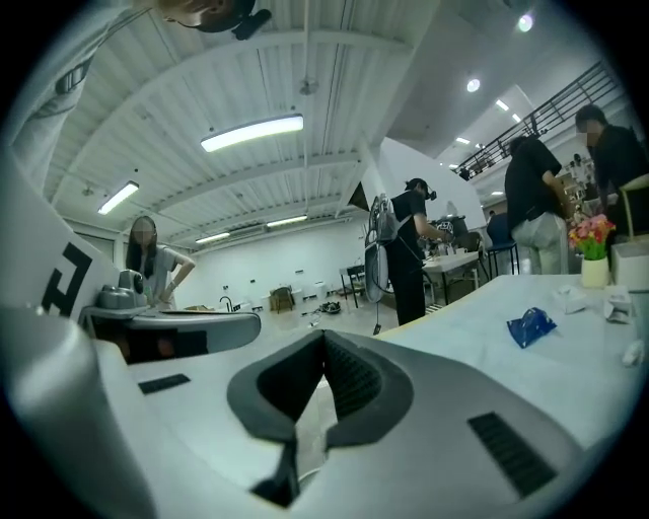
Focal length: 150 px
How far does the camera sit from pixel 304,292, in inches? 179.6 inches
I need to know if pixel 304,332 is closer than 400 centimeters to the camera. yes
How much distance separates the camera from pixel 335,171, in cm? 296.0 centimeters
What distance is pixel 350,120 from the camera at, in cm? 170.7 centimeters
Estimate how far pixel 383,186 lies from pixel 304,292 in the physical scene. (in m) 3.625 meters
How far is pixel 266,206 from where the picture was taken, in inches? 149.4 inches
